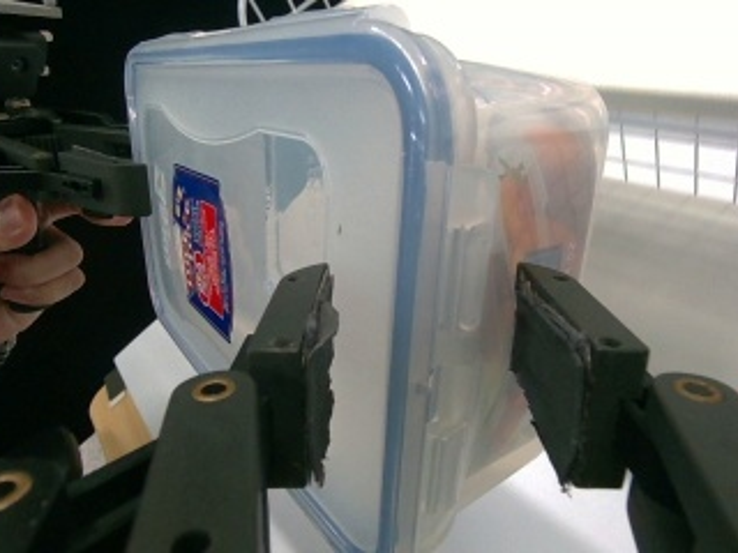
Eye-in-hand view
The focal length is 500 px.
1. what is distance of the container at (287, 150) to the camera
Answer in m. A rough figure will do.
0.13 m
2. Along the viewing direction, how far away is point (467, 268) (m)? A rough figure will do.
0.09 m
3. What's the camera-distance offset of point (146, 187) beyond point (324, 102) (m)? A rough figure will do.
0.13 m
4. What is the distance between the camera and point (411, 319) (m)? A rough figure will do.
0.09 m
5. What is the true 3D distance from point (469, 127) to the container at (287, 150) (m)? A rough figure will do.
0.06 m
6. What's the as-the-crow-flies distance from point (411, 319) to point (720, 233) (m)? A rough figure will do.
0.32 m
7. What's the camera's distance to point (194, 328) (m)? A rough figure will do.
0.24 m
8. I'd like the distance from the camera to point (469, 127). Answer in m. A rough figure will do.
0.08 m
